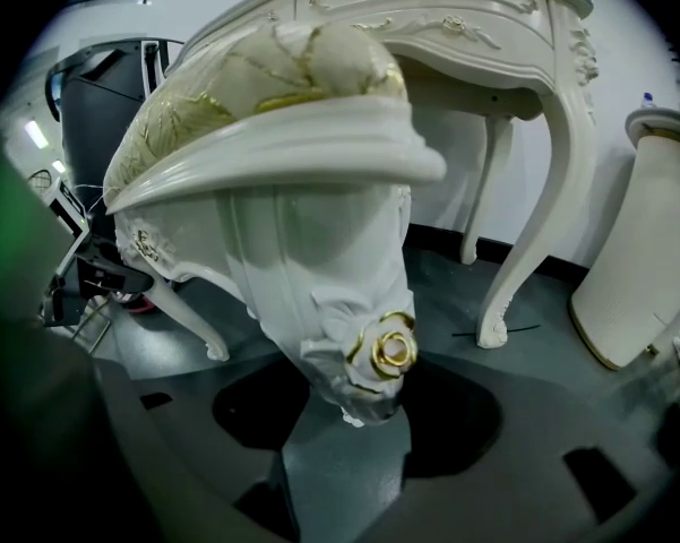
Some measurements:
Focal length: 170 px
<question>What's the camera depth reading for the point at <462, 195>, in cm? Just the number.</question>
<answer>35.7</answer>
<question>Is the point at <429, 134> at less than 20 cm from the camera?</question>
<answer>No.</answer>
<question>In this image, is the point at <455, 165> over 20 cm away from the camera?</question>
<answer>Yes.</answer>
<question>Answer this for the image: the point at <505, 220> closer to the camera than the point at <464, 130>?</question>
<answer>No.</answer>
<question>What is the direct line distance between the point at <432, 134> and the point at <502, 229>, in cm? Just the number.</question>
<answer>30.1</answer>
